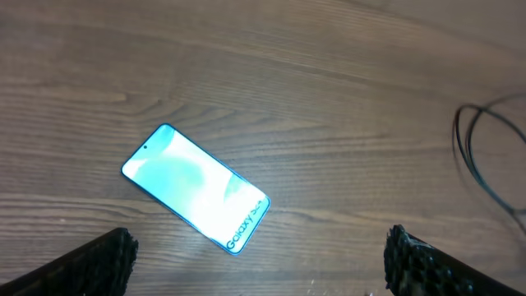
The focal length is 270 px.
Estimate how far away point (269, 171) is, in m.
0.337
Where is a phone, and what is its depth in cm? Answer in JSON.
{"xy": [196, 186], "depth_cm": 29.5}
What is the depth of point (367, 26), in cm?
47.5
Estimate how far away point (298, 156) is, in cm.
35.5
